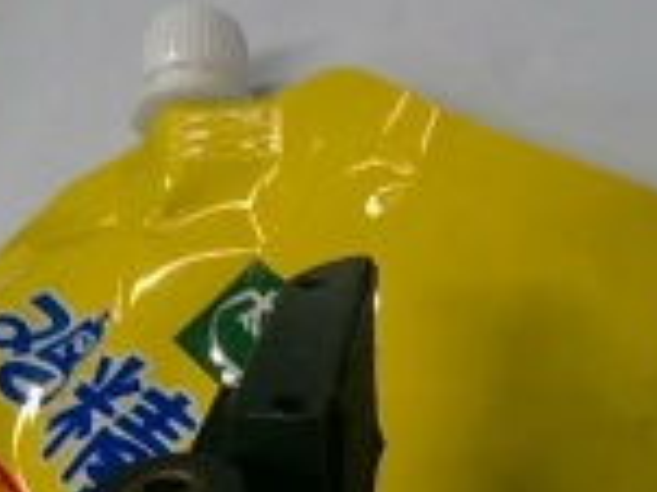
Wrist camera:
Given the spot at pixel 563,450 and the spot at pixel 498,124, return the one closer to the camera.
I'd say the spot at pixel 563,450.
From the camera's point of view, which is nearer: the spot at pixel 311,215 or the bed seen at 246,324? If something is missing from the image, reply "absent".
absent
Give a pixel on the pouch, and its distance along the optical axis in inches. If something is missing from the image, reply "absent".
515,276, 4 in
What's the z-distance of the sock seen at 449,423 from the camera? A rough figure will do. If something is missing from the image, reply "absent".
absent
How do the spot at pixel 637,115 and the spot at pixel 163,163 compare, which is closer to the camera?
The spot at pixel 637,115 is closest.
